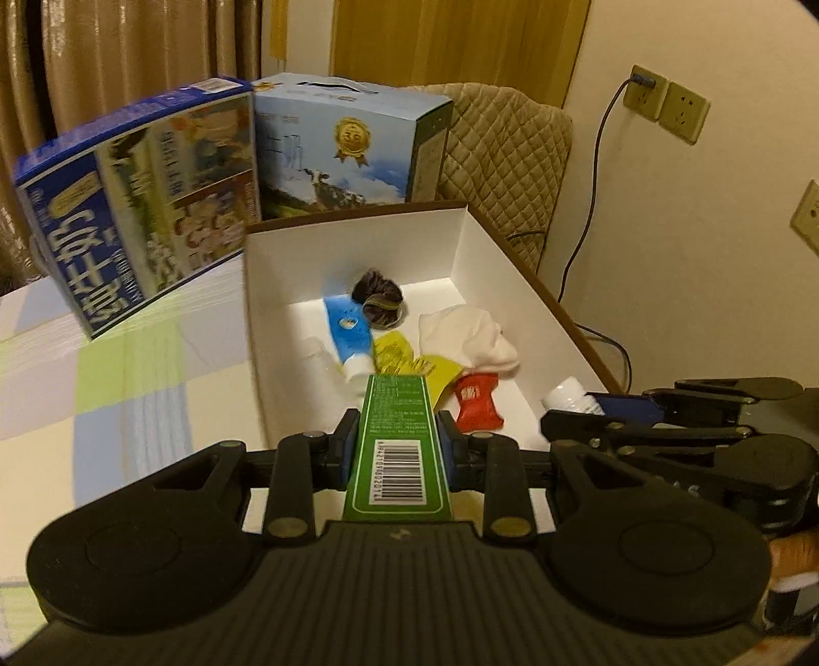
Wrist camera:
required jaw opening for the cloth at pixel [461, 334] = 8.8 centimeters
line length the cloth at pixel [461, 334] to the box at pixel [337, 144] = 25.7 centimeters
depth reading for the box at pixel [337, 144] = 40.3 centimeters
the cloth at pixel [461, 334] distance from lens = 38.1 centimeters
